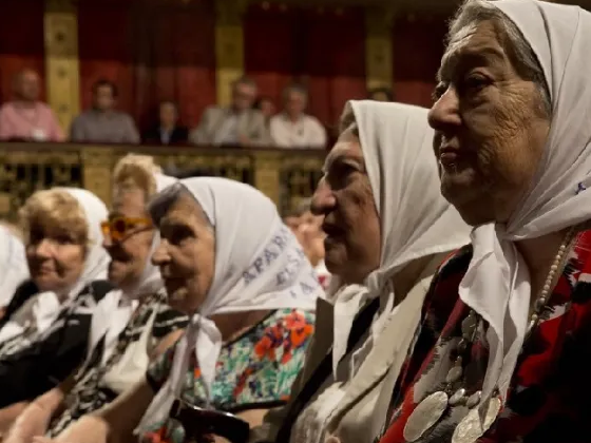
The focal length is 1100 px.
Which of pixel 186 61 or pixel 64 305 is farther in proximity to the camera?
pixel 186 61

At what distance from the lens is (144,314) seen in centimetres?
347

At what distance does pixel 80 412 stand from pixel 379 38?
794cm

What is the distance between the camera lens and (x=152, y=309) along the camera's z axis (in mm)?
3431

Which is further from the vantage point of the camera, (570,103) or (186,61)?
(186,61)

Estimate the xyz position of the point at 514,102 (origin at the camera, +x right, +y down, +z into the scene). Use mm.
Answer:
(291, -158, 1469)

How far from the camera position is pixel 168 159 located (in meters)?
8.65

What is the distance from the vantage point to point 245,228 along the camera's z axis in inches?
114

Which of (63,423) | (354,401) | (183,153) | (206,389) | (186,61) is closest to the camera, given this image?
(354,401)

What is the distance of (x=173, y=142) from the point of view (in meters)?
9.15

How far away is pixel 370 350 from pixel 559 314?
0.81 meters

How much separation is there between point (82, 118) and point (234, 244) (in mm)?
6350

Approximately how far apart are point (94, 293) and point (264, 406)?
4.83 ft

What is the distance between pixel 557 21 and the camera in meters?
1.50

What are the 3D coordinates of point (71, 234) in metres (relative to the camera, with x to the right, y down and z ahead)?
(-0.84, 0.05, 4.10)

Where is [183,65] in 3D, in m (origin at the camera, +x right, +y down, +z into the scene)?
(-1.06, -1.47, 10.43)

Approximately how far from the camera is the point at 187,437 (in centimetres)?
255

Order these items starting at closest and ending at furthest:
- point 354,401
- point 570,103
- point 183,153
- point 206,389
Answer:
point 570,103, point 354,401, point 206,389, point 183,153

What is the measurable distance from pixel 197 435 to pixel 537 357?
1315 millimetres

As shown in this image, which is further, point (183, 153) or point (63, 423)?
point (183, 153)

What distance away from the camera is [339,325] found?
2257 mm

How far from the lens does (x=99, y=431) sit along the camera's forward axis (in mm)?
3156

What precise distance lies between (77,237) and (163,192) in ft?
4.04
